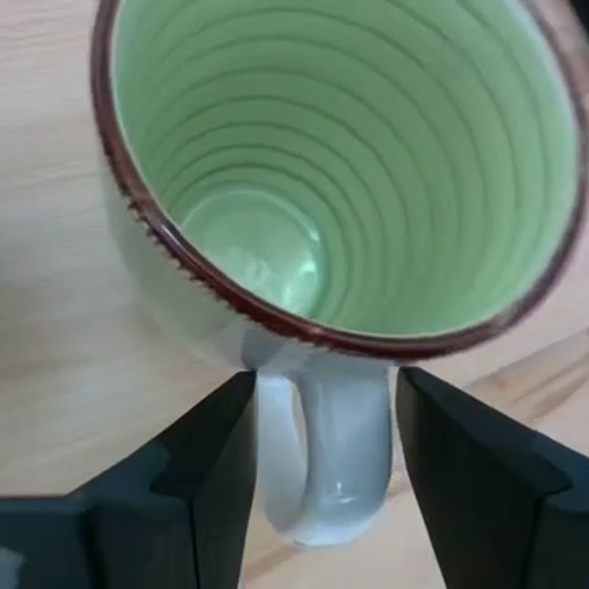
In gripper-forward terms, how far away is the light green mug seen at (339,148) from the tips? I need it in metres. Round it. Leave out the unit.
0.06
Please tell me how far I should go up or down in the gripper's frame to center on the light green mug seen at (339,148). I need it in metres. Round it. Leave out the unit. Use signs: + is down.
-0.04
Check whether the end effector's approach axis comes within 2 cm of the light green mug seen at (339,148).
no
